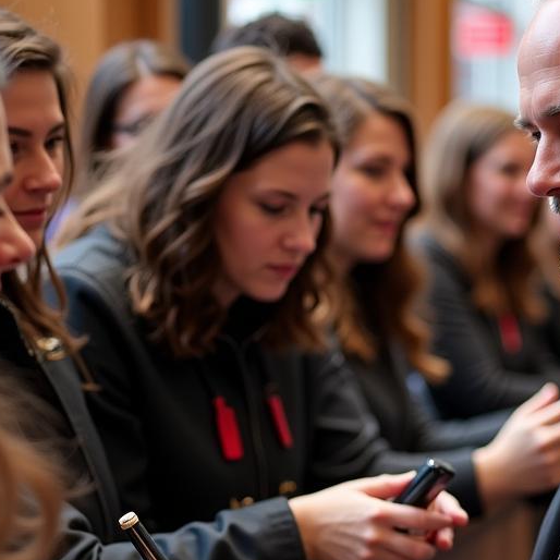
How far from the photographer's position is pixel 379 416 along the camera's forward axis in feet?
11.0

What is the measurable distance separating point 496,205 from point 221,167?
2296mm

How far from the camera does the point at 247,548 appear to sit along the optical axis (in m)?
2.04

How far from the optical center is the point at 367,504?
6.94 feet

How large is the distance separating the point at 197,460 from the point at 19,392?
46 cm

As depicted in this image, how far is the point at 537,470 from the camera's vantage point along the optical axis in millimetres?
2746

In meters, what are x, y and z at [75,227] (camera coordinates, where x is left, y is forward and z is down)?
(0.39, 2.68, -0.10)

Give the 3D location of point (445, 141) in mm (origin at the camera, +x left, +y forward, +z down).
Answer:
(-578, 4748, -486)

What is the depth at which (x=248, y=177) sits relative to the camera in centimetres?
247

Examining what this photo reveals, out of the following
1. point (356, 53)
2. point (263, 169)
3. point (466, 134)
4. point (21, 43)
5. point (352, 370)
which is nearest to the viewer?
point (21, 43)

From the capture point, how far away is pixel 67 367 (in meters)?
2.11

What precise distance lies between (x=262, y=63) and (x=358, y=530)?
0.92m

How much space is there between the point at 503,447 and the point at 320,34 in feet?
16.8

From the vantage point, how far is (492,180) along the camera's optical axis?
4.60m

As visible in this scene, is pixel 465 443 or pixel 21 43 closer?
pixel 21 43

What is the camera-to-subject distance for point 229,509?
7.62ft

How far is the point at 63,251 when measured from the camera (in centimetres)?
256

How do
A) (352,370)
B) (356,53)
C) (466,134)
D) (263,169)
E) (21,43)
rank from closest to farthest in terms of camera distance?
1. (21,43)
2. (263,169)
3. (352,370)
4. (466,134)
5. (356,53)

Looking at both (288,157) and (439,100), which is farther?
(439,100)

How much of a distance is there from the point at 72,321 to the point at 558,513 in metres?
0.99

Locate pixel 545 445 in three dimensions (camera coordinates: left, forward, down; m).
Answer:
(-0.54, 2.74, 0.34)

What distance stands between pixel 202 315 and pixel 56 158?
0.39 m

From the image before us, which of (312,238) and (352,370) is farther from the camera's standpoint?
(352,370)
